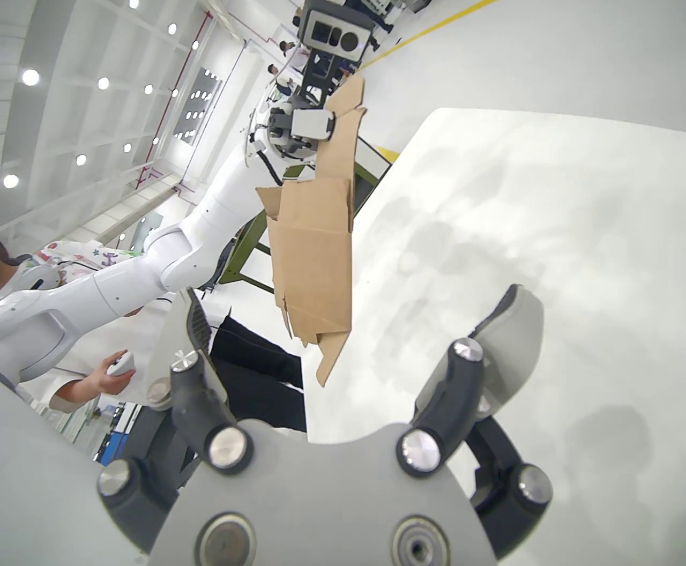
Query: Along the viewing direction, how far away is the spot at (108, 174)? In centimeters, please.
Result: 540.1 cm.
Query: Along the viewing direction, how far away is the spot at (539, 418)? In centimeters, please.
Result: 19.0 cm.
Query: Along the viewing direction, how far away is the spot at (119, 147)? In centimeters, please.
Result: 533.0 cm.
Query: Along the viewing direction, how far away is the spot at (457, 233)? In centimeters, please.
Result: 34.5 cm.
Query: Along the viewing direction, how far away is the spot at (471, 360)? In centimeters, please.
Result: 7.1 cm.
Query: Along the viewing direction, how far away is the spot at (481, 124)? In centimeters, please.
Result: 38.7 cm.
